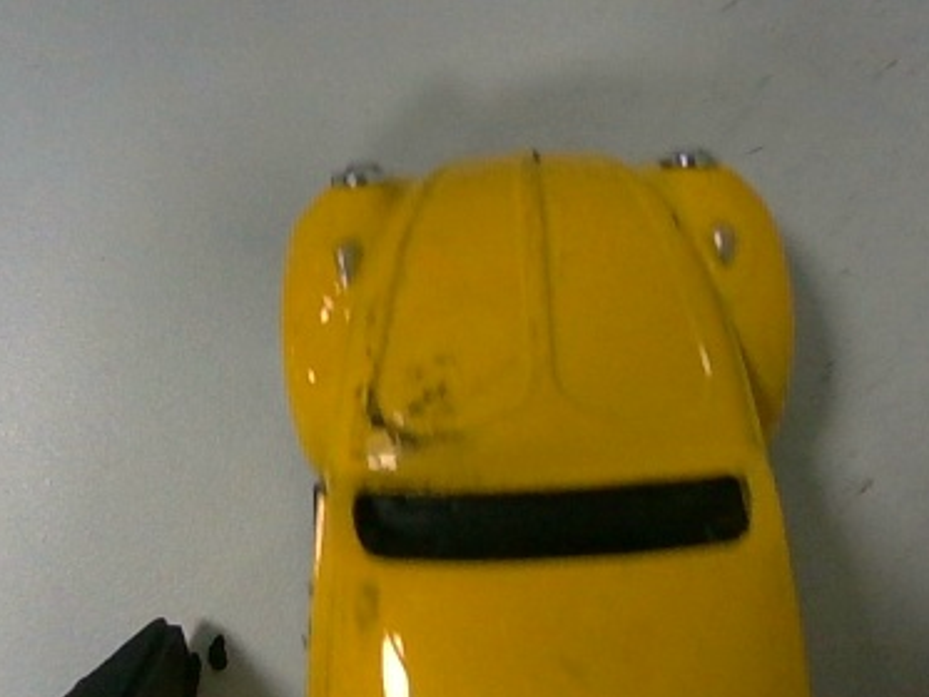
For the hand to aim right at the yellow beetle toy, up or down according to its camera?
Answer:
up
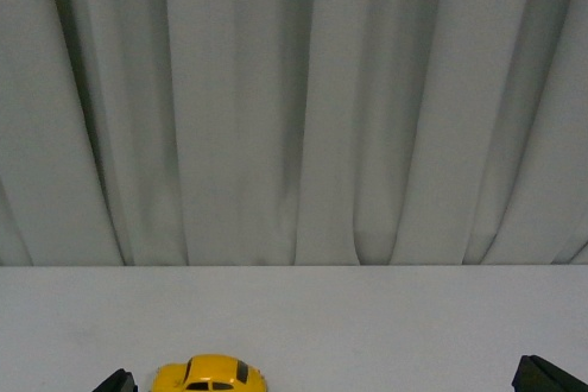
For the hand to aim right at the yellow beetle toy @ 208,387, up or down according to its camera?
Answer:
down
